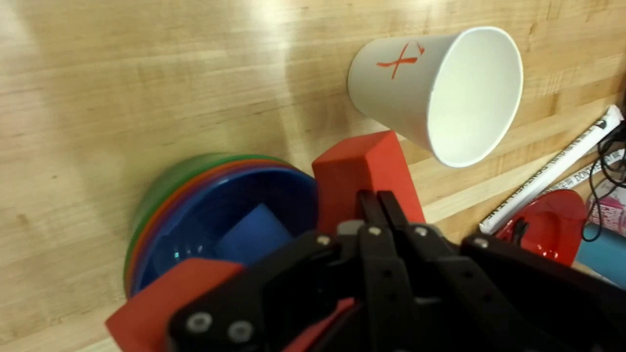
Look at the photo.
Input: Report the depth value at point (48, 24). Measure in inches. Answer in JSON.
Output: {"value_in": 6.6}
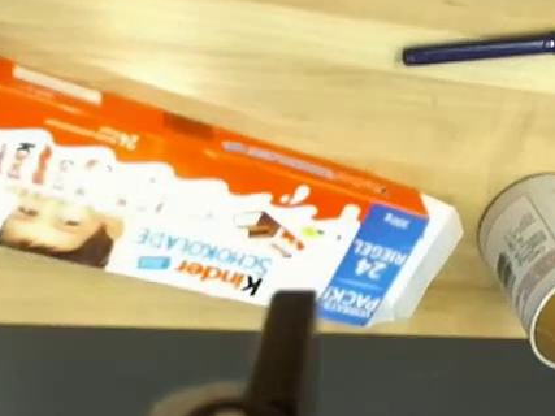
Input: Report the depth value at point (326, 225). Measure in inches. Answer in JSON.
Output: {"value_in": 19.8}
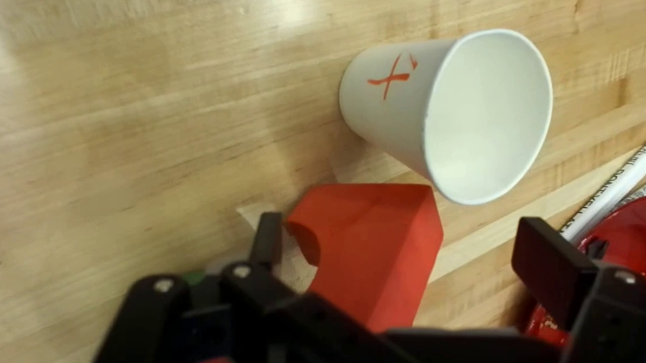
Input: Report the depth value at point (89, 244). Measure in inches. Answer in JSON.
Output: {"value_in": 8.4}
